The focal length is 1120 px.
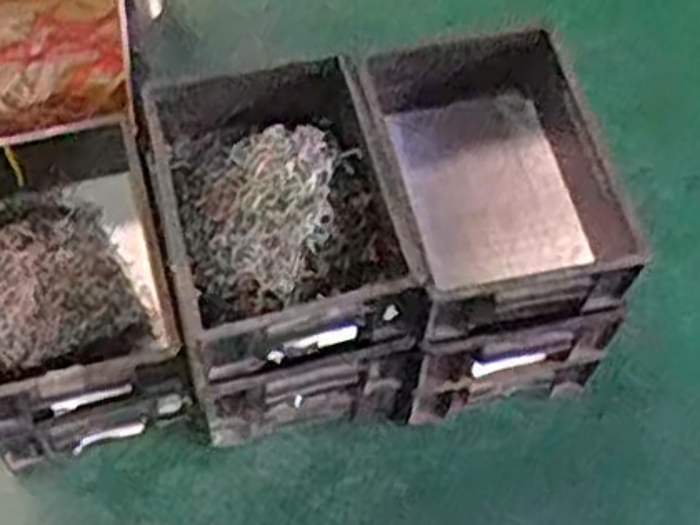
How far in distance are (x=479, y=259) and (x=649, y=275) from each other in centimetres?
35.6

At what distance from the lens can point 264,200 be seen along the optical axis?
119.7 centimetres

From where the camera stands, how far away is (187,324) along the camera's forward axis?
1190mm

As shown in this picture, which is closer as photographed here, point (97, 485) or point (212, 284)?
point (212, 284)

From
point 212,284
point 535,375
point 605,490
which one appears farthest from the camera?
point 605,490

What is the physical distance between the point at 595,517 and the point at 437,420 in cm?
24.4

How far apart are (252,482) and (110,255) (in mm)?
334

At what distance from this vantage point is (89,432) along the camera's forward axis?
53.06 inches

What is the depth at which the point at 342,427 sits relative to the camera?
1.417 metres

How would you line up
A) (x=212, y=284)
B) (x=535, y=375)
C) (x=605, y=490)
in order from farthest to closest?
(x=605, y=490)
(x=535, y=375)
(x=212, y=284)

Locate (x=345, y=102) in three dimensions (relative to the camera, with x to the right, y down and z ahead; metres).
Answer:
(-0.005, -0.180, 1.254)

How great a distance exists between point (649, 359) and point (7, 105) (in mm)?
944

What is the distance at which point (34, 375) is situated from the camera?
1235 millimetres

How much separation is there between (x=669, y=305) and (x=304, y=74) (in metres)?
0.632

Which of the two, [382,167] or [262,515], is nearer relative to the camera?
[382,167]

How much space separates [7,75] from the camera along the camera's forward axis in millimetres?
1519

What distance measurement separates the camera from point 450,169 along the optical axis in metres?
1.320

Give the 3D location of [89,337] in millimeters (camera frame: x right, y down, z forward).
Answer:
(-298, 86, 1263)

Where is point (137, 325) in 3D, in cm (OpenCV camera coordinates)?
(-25.0, 7.5, 130.4)

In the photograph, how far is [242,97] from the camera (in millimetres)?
1270

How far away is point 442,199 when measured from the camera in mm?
1303

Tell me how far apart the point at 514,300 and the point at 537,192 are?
174 millimetres
